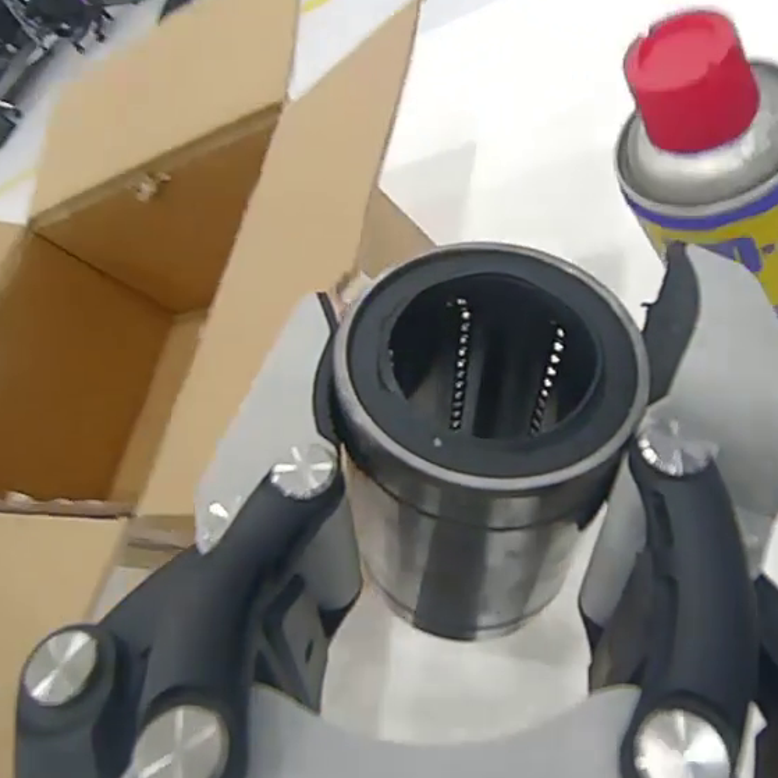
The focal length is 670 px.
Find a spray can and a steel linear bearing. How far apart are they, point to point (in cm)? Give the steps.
Spray can: pixel (741, 202), depth ≈ 19.6 cm
Steel linear bearing: pixel (486, 486), depth ≈ 9.2 cm
Difference across the image ≈ 10.0 cm
Depth difference = 19.6 - 9.2 = 10.4 cm
Total distance = √(difference across the image² + depth difference²) = √(10.0² + 10.4²) = 14.4 cm
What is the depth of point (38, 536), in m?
0.30
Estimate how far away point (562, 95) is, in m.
0.50
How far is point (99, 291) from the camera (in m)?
0.58
